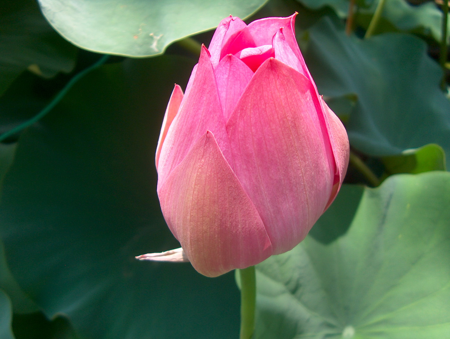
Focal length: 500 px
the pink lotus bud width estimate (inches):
2.9
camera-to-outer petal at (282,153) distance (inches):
7.7
